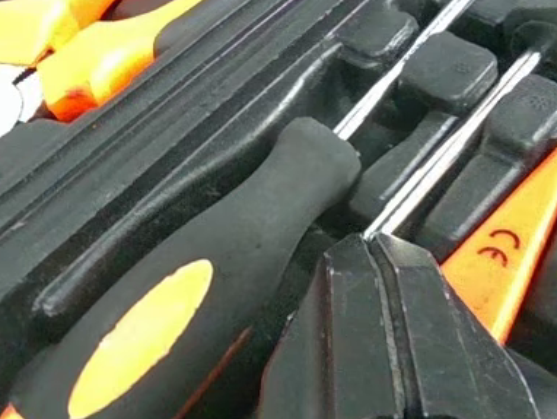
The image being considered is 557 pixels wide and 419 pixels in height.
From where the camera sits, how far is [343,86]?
13.0cm

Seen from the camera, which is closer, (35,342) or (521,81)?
(35,342)

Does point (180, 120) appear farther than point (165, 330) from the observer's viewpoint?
Yes

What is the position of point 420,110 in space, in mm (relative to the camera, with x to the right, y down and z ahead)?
(31, -22, 124)

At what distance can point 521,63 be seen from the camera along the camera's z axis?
0.13 metres

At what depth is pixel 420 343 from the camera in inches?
3.21

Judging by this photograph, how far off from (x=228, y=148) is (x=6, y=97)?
0.05m

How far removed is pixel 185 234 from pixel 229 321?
0.060ft

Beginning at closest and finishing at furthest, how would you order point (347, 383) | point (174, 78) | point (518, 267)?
point (347, 383) → point (518, 267) → point (174, 78)

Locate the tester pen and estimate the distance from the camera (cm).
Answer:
[515,243], 9.8 cm

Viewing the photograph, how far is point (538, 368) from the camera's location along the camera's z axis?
99 millimetres

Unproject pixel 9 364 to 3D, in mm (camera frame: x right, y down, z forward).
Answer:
(-49, 28, 107)

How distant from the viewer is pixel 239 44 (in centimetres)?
12.4

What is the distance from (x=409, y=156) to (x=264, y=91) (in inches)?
1.28

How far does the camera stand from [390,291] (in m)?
0.10

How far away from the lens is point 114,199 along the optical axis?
0.10 m

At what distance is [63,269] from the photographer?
0.10 metres

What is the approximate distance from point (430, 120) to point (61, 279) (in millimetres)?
78
